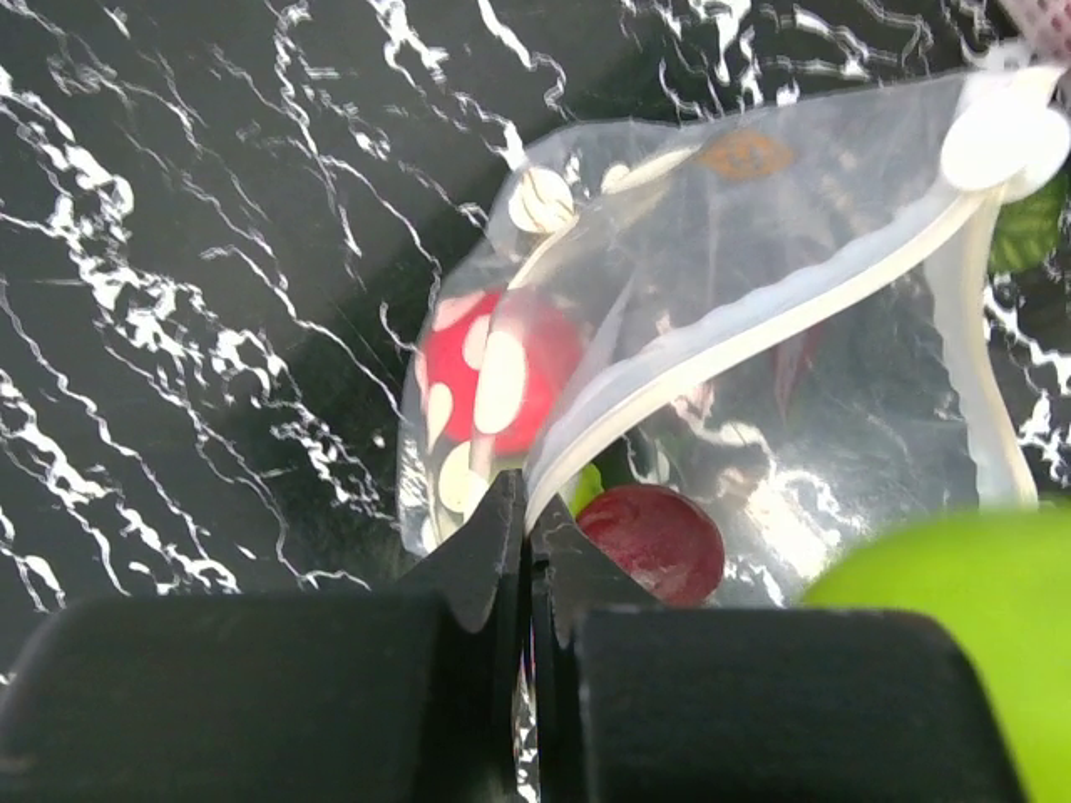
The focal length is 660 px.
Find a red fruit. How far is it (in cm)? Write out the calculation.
Position in the image: (648, 527)
Edge pixels: (608, 490), (716, 588)
Size in pixels = sqrt((716 - 608)**2 + (588 - 490)**2) = 146 px
Actual size ~ 5.6 cm
Distance from the camera = focal length * actual size / size in pixels = 660 * 5.6 / 146 = 25.3 cm
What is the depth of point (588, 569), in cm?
9.1
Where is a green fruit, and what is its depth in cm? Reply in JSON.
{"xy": [1028, 225], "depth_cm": 29.9}
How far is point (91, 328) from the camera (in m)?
0.38
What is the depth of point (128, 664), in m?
0.03
